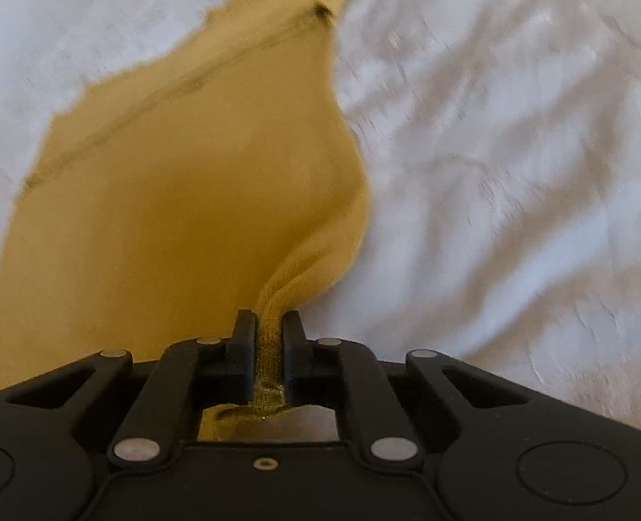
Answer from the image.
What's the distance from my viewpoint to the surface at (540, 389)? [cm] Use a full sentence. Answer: From the viewpoint of this photo, the surface at (540, 389) is 13cm away.
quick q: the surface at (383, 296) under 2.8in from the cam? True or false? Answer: false
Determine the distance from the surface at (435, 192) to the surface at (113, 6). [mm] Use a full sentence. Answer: The estimated distance from the surface at (113, 6) to the surface at (435, 192) is 984mm.
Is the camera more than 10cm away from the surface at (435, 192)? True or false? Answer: true
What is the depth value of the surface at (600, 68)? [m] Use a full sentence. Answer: The surface at (600, 68) sits 0.16m from the camera.
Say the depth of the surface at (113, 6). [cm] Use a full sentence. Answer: The camera sees the surface at (113, 6) at a depth of 80cm.
